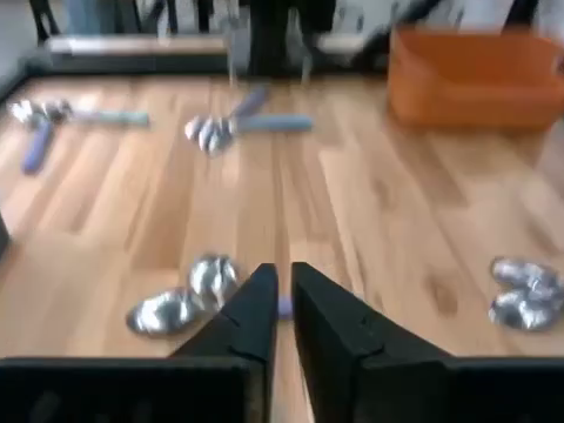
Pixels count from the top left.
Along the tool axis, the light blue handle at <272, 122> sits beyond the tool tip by 37 centimetres.
